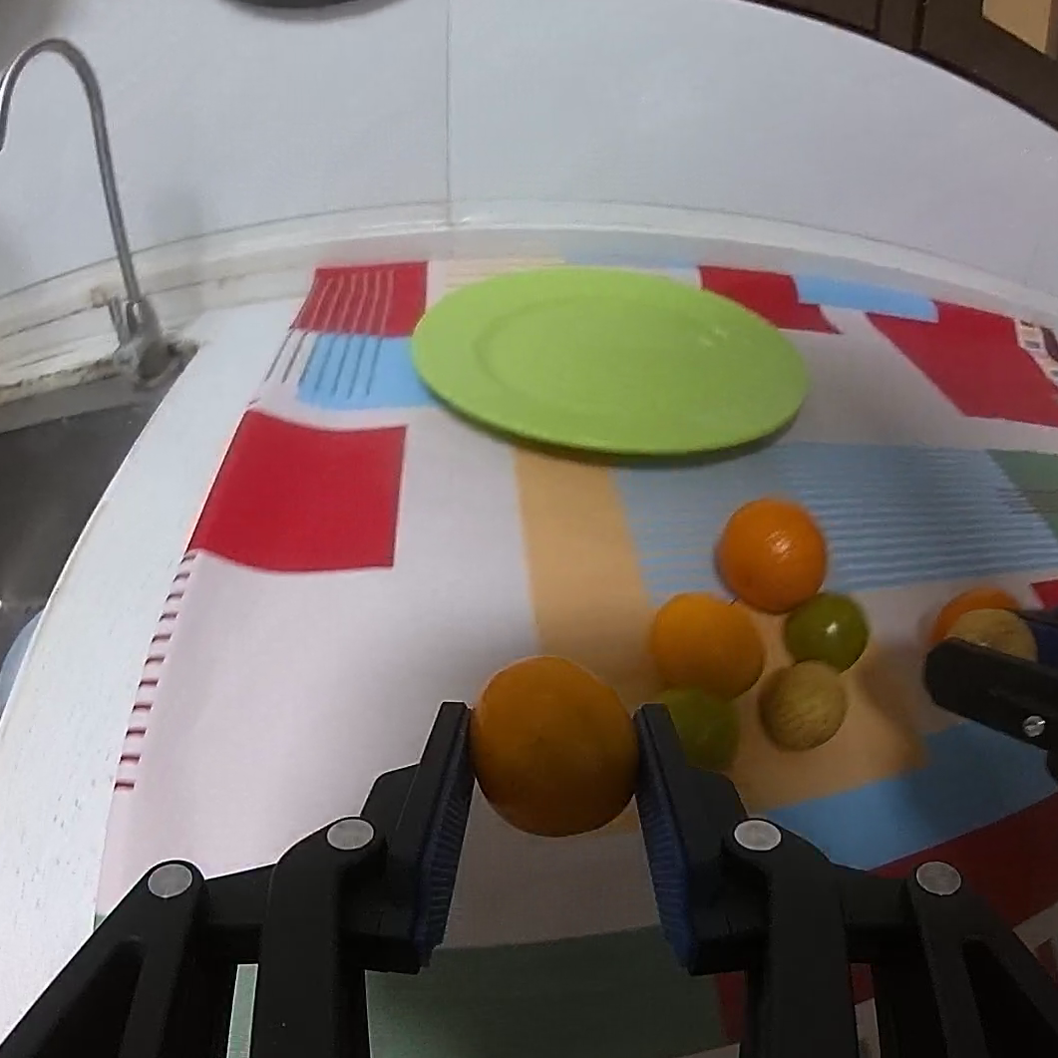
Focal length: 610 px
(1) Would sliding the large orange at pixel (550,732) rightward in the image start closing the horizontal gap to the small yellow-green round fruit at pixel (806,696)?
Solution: yes
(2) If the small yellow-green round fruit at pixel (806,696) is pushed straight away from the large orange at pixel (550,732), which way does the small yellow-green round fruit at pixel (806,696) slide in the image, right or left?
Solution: right
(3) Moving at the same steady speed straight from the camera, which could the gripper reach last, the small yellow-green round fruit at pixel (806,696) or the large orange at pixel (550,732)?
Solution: the small yellow-green round fruit
